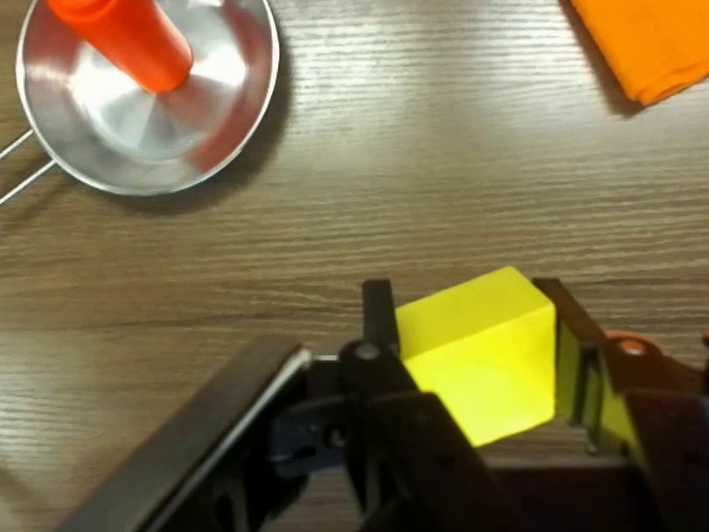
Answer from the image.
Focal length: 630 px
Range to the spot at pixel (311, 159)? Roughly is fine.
13 in.

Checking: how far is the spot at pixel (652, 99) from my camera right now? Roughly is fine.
12 in.

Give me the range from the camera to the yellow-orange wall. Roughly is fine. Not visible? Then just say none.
none

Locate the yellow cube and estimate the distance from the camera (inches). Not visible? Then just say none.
(481, 357), 6 in

